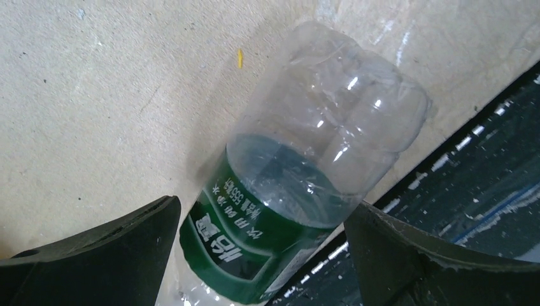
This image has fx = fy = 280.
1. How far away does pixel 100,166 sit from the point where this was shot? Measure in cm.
15.9 cm, roughly.
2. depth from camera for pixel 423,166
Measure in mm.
That's 169 mm.
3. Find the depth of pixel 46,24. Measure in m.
0.124 m, roughly.
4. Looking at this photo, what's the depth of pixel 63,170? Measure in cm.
The camera is 15.9 cm from pixel 63,170.
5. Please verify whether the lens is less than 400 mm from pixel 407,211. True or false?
True
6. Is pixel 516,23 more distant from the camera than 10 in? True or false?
False
